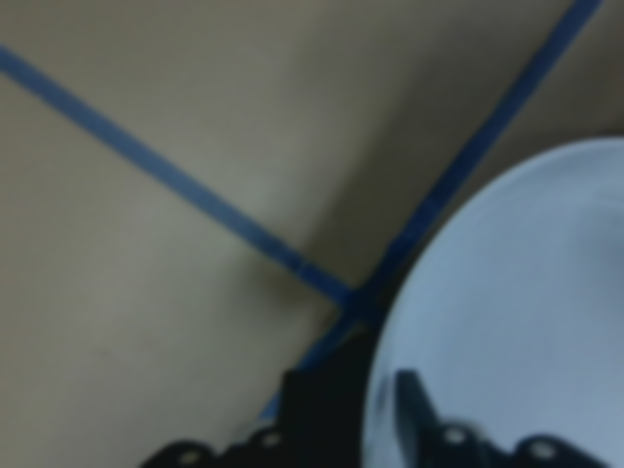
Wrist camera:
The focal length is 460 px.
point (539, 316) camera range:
200 millimeters
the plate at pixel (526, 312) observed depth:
199 millimeters
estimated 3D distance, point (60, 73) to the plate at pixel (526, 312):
227 millimeters
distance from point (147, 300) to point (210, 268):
35 millimeters
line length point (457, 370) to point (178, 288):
132 millimeters
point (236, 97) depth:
198 millimeters
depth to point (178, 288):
217 millimeters
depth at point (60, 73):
196 millimeters
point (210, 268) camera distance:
215 millimeters
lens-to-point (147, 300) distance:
218 millimeters
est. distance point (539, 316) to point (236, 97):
163 millimeters
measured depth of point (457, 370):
198 millimeters
